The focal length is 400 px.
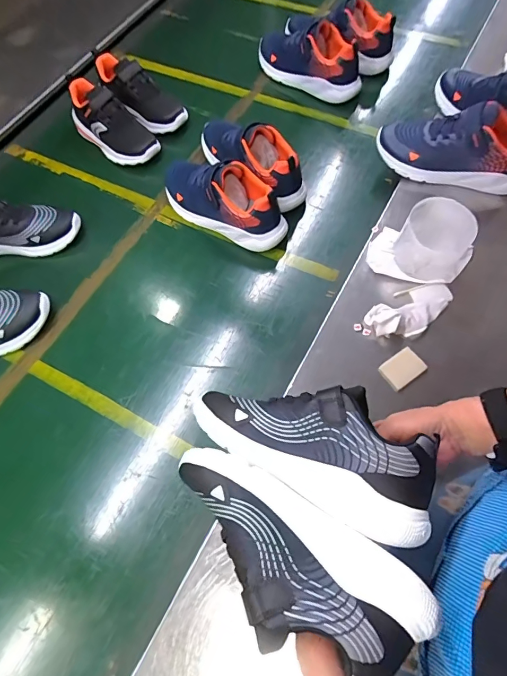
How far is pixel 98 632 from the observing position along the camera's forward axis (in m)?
0.47

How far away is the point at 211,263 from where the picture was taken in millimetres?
688

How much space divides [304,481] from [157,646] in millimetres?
262

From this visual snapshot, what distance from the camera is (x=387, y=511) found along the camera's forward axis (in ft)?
1.11

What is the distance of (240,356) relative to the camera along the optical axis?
60.9 cm

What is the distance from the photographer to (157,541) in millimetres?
506

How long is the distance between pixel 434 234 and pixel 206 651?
0.62 metres

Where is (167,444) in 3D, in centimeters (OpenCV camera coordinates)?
(-11.8, 14.7, 55.1)

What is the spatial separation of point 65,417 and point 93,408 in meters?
0.04

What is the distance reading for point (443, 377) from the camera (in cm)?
56.0

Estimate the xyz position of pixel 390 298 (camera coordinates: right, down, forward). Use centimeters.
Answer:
(21.0, -6.1, 61.6)

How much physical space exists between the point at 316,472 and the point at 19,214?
632 millimetres

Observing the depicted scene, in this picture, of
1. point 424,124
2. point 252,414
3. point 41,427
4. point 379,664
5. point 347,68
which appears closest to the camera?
point 379,664

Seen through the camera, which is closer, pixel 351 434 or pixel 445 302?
pixel 351 434

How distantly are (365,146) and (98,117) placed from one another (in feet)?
1.67

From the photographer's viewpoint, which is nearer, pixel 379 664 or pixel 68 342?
pixel 379 664

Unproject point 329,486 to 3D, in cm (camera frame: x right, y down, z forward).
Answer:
(6.7, 13.2, 35.8)

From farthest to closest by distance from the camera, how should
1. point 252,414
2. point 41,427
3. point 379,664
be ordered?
point 41,427
point 252,414
point 379,664

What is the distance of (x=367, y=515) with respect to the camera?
0.34 m

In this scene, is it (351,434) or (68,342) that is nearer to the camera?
(351,434)

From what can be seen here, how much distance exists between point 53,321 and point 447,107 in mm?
795

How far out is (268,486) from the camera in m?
0.37

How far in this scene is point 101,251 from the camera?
0.70 meters
